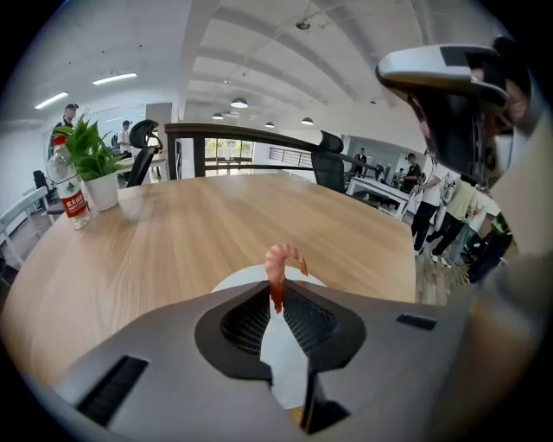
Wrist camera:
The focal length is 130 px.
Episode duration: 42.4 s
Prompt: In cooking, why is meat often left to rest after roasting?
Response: Resting lets the juices settle back through the meat, so less is lost when it is carved.

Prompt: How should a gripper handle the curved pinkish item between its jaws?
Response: Hold it with a gentle, steady grip so that it isn't crushed or dropped.

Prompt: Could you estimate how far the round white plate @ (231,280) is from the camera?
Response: 15.1 centimeters

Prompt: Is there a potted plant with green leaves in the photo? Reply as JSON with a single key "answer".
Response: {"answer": "yes"}

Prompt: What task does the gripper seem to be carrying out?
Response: Picking up or placing a shrimp

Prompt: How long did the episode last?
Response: The episode lasted 42.4 seconds.

